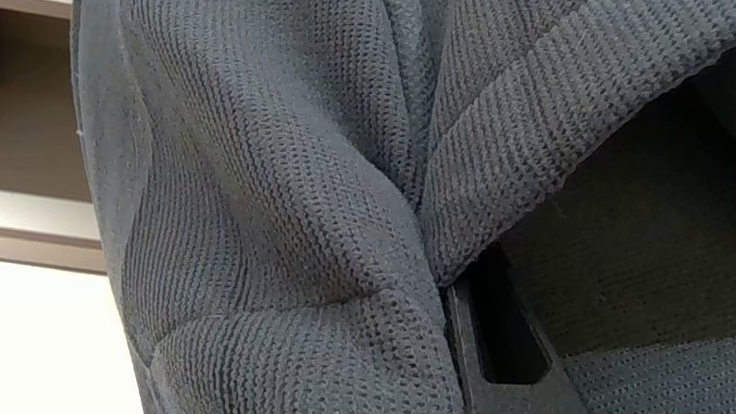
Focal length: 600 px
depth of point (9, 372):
752 millimeters
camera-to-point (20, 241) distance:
837 millimeters
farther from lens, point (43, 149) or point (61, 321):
point (43, 149)
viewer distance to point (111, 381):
769 millimeters
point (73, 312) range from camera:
832 millimeters
